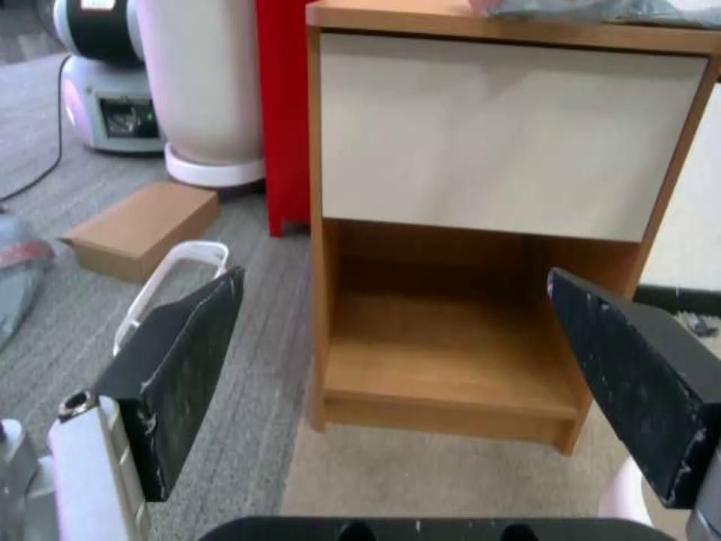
Q1. I want to know how far the surface at (x=314, y=176) is from the surface at (x=131, y=288). Roughly is fine.
A1. Approximately 23 inches.

Q2. The surface at (x=215, y=210) or the surface at (x=330, y=163): which one is farther away from the camera?
A2. That would be the surface at (x=215, y=210).

Q3. Does the surface at (x=136, y=162) appear deeper in the image than the surface at (x=19, y=107)? True or false?
A3. False.

Q4. Guess how far the surface at (x=70, y=208) is from the lens. Roughly is fine.
A4. Maybe 40 inches.

Q5. Estimate the real-world distance between the surface at (x=330, y=163) and the surface at (x=70, y=208). Roughly is fine.
A5. About 39 inches.

Q6. How far off is the surface at (x=131, y=288) from whoever took this picture? Roughly is fine.
A6. Close to 31 inches.

